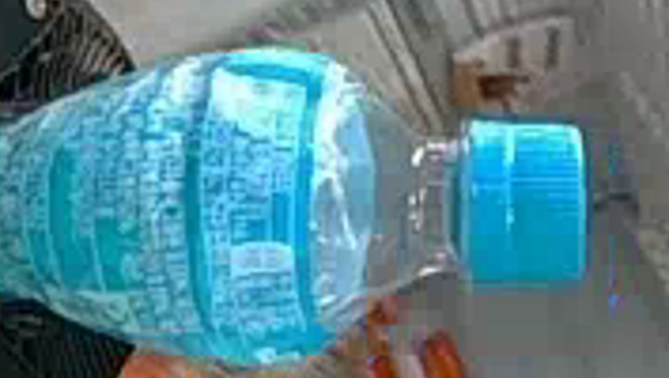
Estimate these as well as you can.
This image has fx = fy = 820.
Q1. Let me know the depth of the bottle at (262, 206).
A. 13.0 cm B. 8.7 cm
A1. A

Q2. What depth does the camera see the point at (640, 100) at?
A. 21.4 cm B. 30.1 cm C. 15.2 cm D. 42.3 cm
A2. D

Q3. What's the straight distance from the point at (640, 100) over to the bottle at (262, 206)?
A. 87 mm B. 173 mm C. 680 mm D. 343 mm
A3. D

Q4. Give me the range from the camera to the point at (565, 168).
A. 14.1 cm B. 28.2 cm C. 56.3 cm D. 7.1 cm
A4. A

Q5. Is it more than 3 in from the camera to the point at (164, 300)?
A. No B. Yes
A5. B

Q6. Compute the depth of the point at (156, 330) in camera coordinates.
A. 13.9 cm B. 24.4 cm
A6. A

